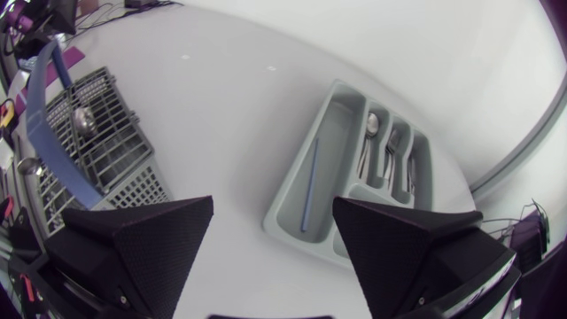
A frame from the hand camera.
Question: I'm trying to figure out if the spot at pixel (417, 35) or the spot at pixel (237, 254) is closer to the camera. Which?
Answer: the spot at pixel (237, 254)

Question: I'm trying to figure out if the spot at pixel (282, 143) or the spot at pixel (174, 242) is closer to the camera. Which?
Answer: the spot at pixel (174, 242)

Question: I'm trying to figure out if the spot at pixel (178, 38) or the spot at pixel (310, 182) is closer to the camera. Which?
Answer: the spot at pixel (310, 182)

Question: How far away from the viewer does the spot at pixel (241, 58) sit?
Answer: 49.5 cm

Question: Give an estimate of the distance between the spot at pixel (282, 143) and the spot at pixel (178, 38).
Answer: 49.4 cm

